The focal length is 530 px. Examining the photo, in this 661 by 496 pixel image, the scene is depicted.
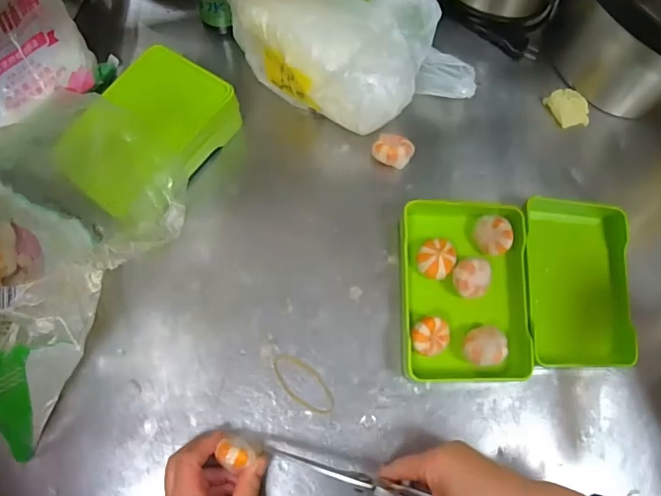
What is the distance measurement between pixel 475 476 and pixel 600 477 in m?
0.203

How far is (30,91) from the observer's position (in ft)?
1.595

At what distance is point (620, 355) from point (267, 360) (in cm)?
35.8

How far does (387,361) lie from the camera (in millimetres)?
482

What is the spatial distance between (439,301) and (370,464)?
16.5 centimetres

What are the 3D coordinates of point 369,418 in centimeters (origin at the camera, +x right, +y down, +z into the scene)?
(3.5, 15.3, 46.2)

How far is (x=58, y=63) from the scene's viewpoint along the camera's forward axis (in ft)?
1.631

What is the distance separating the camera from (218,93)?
484 mm

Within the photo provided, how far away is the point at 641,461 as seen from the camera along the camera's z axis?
18.06 inches

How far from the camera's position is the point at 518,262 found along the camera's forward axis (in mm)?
489

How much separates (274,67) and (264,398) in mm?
320

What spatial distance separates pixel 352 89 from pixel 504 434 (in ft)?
1.142

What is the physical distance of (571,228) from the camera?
521 millimetres

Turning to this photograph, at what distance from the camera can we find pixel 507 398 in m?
0.473

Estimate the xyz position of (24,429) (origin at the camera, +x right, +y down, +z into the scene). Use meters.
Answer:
(-0.288, 0.154, 0.415)

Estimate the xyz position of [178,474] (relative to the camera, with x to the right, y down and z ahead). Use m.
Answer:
(-0.126, 0.179, 0.391)

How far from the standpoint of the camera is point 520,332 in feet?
1.556
